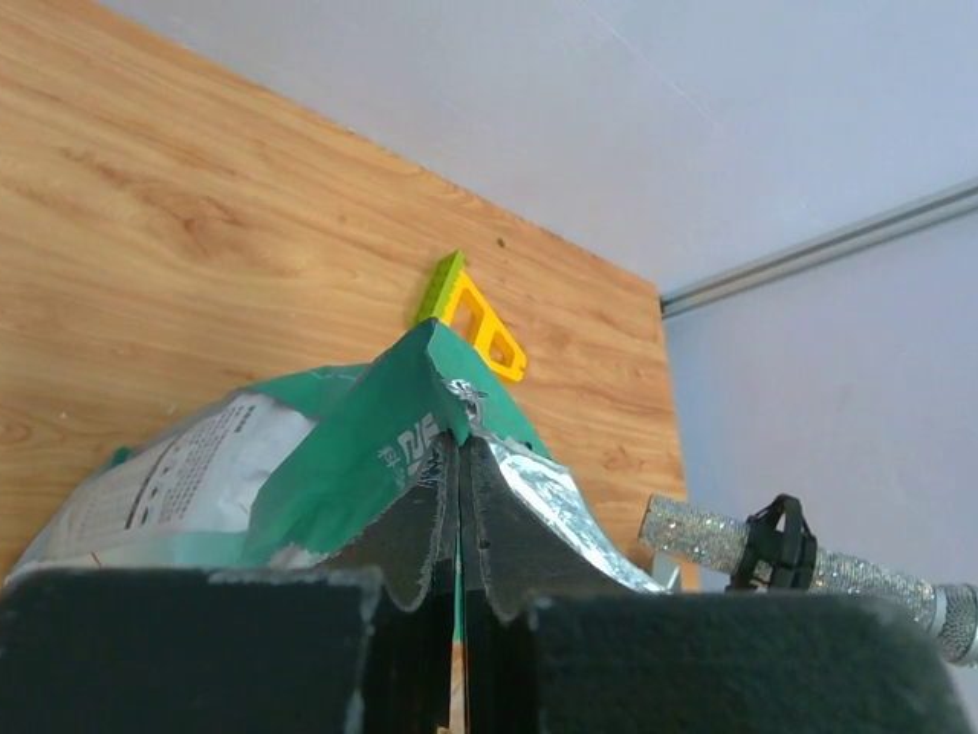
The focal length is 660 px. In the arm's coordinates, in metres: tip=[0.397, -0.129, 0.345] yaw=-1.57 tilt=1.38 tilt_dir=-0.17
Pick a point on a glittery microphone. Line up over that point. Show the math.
Glittery microphone: pixel (960, 615)
Going straight down, the gripper lands at: (342, 488)
Gap right in the picture ~ 0.424 m
Gap up in the picture ~ -0.014 m
Picture right, in the arm's axes = (cos(yaw), sin(yaw)) = (cos(-1.57), sin(-1.57)) = (0.001, -1.000)
Picture up, in the arm's axes = (-sin(yaw), cos(yaw)) = (1.000, 0.001)
Move = gap right * picture right + gap up * picture up = 0.424 * (0.001, -1.000) + (-0.014) * (1.000, 0.001) = (-0.014, -0.424) m
New position = tip + move = (0.397, -0.129) + (-0.014, -0.424) = (0.383, -0.553) m
Distance to move = sqrt((-0.014)**2 + (-0.424)**2) = 0.424 m
Lined up already (within 0.02 m)? 0.424 >= 0.02, so no
